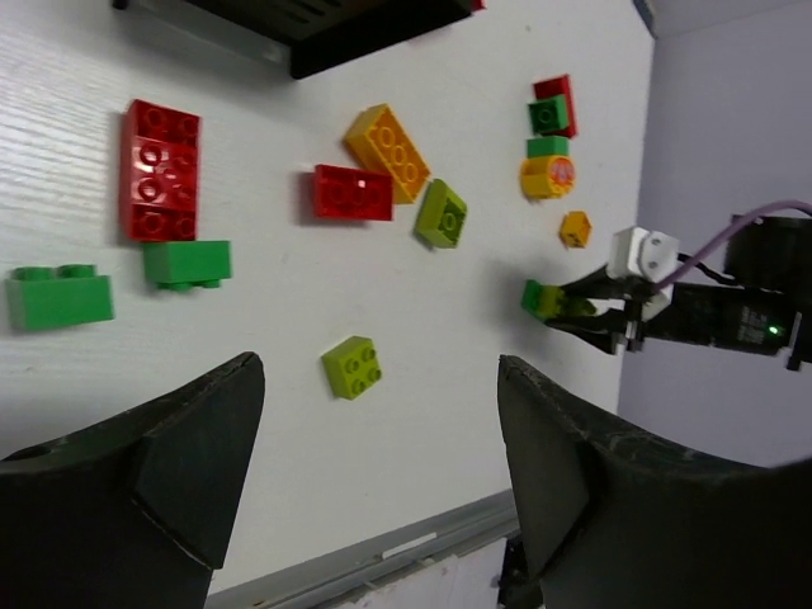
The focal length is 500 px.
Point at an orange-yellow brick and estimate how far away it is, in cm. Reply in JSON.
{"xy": [376, 138], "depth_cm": 33.1}
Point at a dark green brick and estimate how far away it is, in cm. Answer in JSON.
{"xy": [175, 265], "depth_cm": 22.9}
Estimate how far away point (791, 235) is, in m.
0.388
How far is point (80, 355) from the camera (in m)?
0.231
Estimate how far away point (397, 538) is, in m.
0.424
